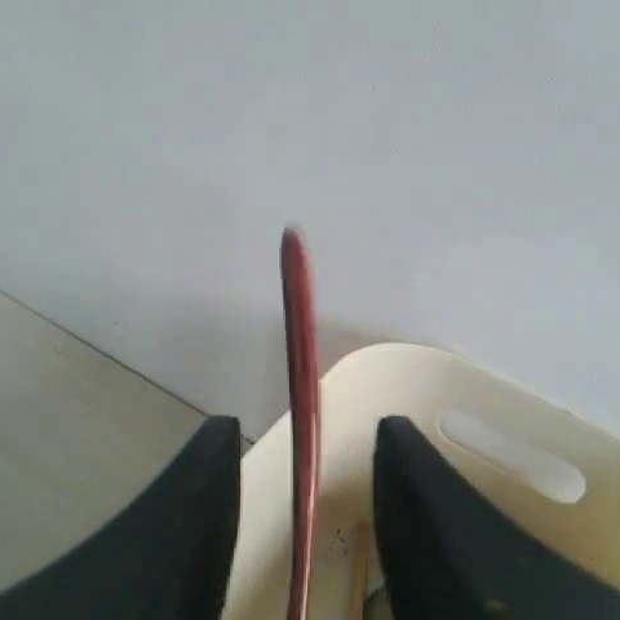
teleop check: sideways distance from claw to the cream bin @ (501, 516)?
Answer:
Right 2.4 cm
